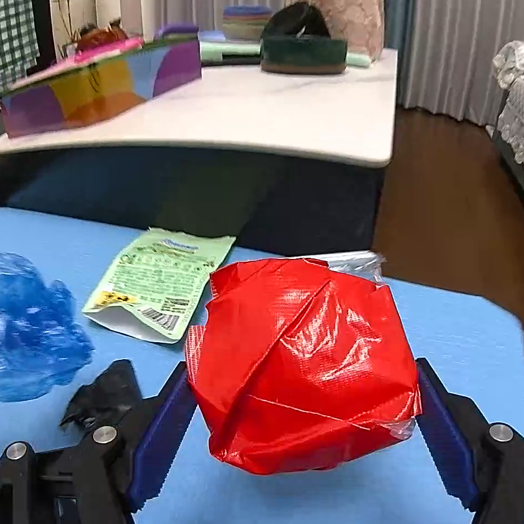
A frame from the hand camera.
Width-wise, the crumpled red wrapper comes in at 2.8 inches.
